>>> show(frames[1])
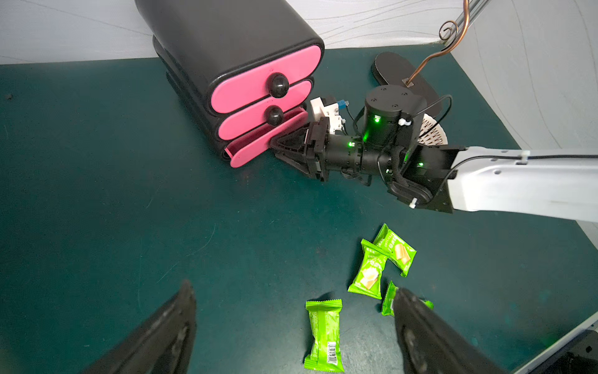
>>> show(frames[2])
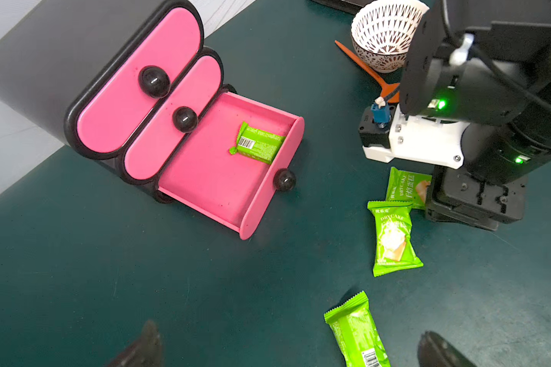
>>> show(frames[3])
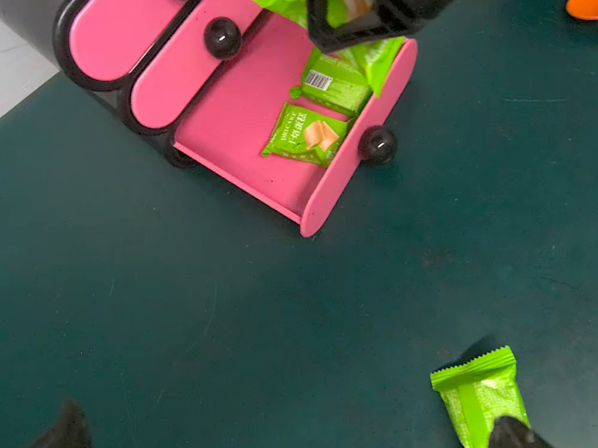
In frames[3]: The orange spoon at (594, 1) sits 39.0 centimeters from the gripper's fingertips.
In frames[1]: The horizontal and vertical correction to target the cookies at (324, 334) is 3.9 centimeters right and 22.0 centimeters down.
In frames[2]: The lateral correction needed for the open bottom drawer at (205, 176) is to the left.
